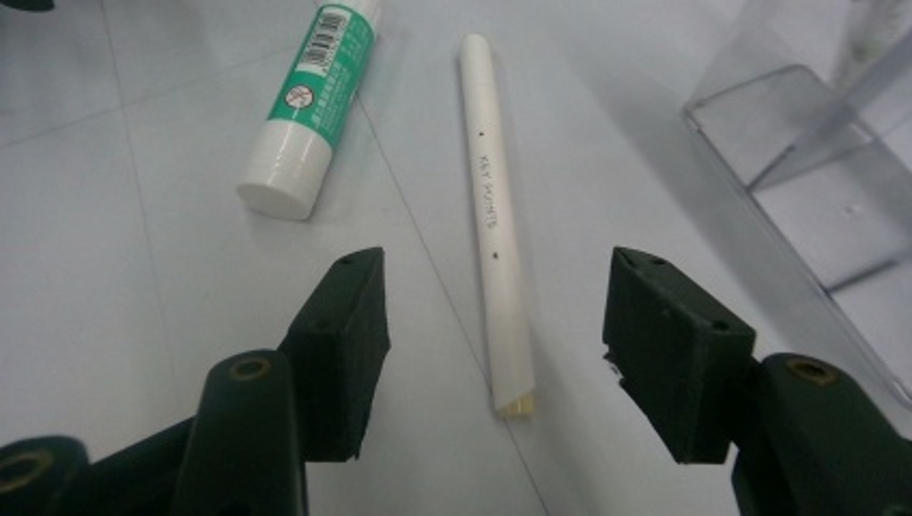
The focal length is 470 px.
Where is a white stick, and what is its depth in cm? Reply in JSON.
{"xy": [502, 276], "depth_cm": 14.6}
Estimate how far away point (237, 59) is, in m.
0.201
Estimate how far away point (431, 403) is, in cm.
14.4
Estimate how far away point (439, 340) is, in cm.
15.1
